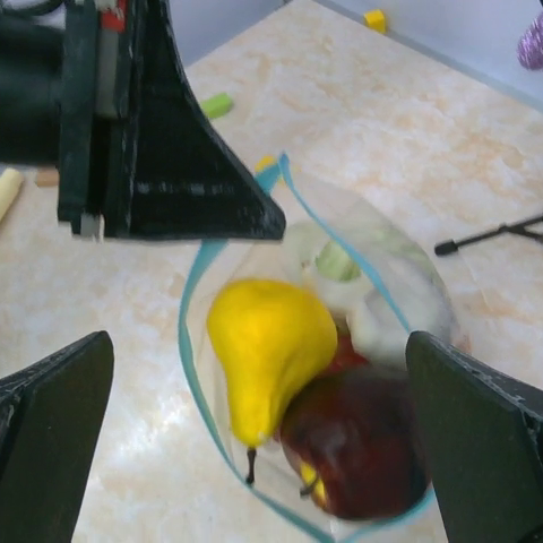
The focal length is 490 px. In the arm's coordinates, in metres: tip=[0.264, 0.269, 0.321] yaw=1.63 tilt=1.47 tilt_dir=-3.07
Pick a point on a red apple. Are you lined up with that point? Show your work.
Red apple: at (347, 429)
Where the gripper would land, going straight down: (295, 441)
Error right in the picture ≈ 0.025 m
Error up in the picture ≈ 0.001 m
Picture right, in the arm's axes = (cos(yaw), sin(yaw)) = (cos(1.63), sin(1.63)) = (-0.059, 0.998)
Picture up, in the arm's axes = (-sin(yaw), cos(yaw)) = (-0.998, -0.059)
Move = error right · picture right + error up · picture up = 0.025 · (-0.059, 0.998) + 0.001 · (-0.998, -0.059) = (-0.002, 0.025) m
New position = tip + move = (0.264, 0.269) + (-0.002, 0.025) = (0.262, 0.294) m
Length of the move = √((-0.002)² + 0.025²) = 0.025 m
Lined up (within 0.02 m)? 0.025 ≥ 0.02, so no
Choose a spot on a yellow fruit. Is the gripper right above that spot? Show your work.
Yellow fruit: at (270, 327)
Where the gripper would land, going straight down: (295, 441)
Error right in the picture ≈ -0.008 m
Error up in the picture ≈ 0.048 m
Picture right, in the arm's axes = (cos(yaw), sin(yaw)) = (cos(1.63), sin(1.63)) = (-0.059, 0.998)
Picture up, in the arm's axes = (-sin(yaw), cos(yaw)) = (-0.998, -0.059)
Move = error right · picture right + error up · picture up = -0.008 · (-0.059, 0.998) + 0.048 · (-0.998, -0.059) = (-0.047, -0.011) m
New position = tip + move = (0.264, 0.269) + (-0.047, -0.011) = (0.217, 0.258) m
Length of the move = √((-0.047)² + (-0.011)²) = 0.048 m
Lined up (within 0.02 m)? 0.048 ≥ 0.02, so no
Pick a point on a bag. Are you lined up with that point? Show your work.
Bag: at (390, 302)
Where the gripper would land, going straight down: (295, 441)
Error right in the picture ≈ 0.057 m
Error up in the picture ≈ 0.080 m
Picture right, in the arm's axes = (cos(yaw), sin(yaw)) = (cos(1.63), sin(1.63)) = (-0.059, 0.998)
Picture up, in the arm's axes = (-sin(yaw), cos(yaw)) = (-0.998, -0.059)
Move = error right · picture right + error up · picture up = 0.057 · (-0.059, 0.998) + 0.080 · (-0.998, -0.059) = (-0.083, 0.052) m
New position = tip + move = (0.264, 0.269) + (-0.083, 0.052) = (0.181, 0.321) m
Length of the move = √((-0.083)² + 0.052²) = 0.098 m
Lined up (within 0.02 m)? 0.098 ≥ 0.02, so no
